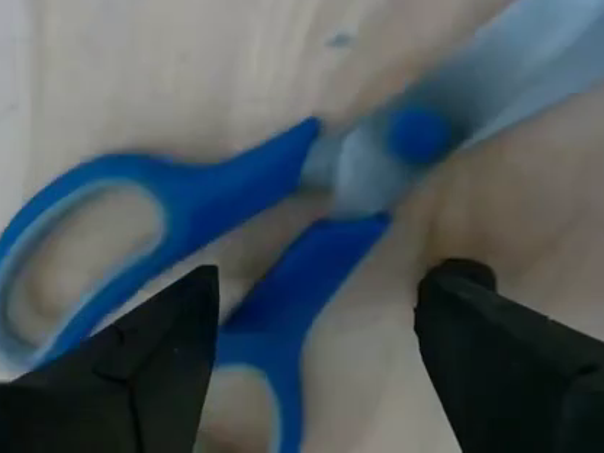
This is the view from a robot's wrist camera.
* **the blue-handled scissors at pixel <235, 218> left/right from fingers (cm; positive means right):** -1.7
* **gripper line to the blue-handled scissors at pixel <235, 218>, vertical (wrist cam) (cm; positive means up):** 1.6
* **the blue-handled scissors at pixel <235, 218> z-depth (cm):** 10.2
